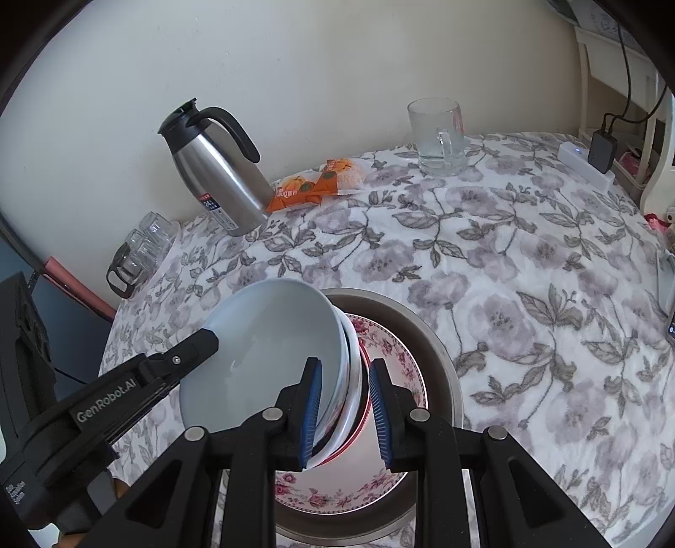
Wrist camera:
spatial distance the rose-patterned plate at [401, 371] to the metal basin at [439, 358] (inches): 1.4
spatial distance pixel [552, 224] to pixel [404, 350] (inches): 10.8
spatial distance pixel [281, 381] to pixel [453, 92] (inches): 22.0
